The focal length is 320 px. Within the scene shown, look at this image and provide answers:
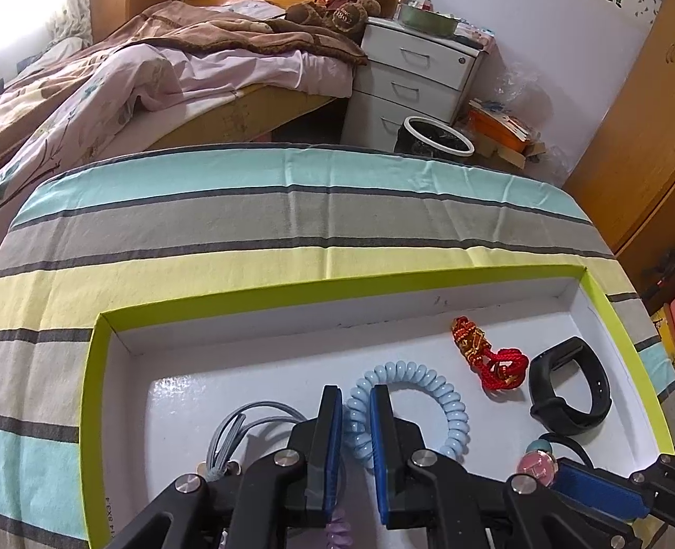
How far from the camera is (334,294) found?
0.135m

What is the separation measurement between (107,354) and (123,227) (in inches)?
4.16

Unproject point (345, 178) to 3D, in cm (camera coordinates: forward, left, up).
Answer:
(23.2, -0.5, 7.1)

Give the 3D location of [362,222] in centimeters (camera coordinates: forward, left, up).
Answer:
(20.5, -1.6, 3.3)

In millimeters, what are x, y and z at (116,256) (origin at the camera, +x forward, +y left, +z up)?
(160, 132, 15)

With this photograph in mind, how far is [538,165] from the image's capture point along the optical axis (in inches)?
51.18

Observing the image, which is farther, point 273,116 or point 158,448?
point 273,116

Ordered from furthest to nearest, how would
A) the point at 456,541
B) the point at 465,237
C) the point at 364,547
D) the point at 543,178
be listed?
1. the point at 543,178
2. the point at 465,237
3. the point at 364,547
4. the point at 456,541

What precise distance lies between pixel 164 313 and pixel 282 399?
6.0 centimetres

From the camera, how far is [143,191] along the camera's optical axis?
0.641ft

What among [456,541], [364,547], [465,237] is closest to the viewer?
[456,541]

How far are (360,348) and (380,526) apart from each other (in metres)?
0.079

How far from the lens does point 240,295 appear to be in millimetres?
122

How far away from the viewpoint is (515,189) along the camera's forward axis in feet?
0.913

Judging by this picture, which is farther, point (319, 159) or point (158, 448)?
point (319, 159)

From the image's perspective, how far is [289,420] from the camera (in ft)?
0.385

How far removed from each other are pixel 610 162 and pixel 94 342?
1.395 m

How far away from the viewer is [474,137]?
1.160 metres

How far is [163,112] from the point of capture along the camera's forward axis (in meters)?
0.540

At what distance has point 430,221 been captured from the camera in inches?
8.59

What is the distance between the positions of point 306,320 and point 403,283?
4.6cm

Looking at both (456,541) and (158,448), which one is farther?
(158,448)

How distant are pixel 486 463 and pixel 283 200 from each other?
190 mm
